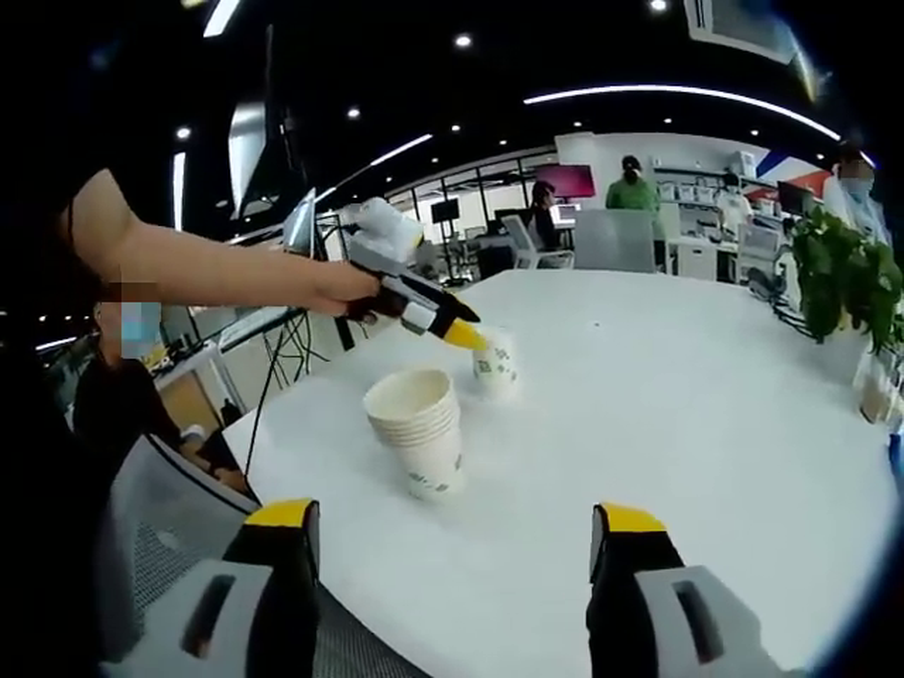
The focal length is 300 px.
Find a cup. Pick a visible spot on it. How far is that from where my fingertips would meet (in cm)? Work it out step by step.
Where the fingertips would meet: pixel (478, 484), depth ≈ 12.8 cm
Cup: pixel (428, 410), depth ≈ 20.9 cm
Forward = object depth − fingertip depth = 20.9 − 12.8 = 8.1 cm
Right of the fingertips ≈ -2.9 cm
Down from the fingertips ≈ -2.1 cm
Total distance = √(forward² + right² + down²) = √(8.1² + (-2.9)² + (-2.1)²) = 8.9 cm
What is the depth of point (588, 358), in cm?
44.6
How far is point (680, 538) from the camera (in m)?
0.155
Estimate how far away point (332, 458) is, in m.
0.342
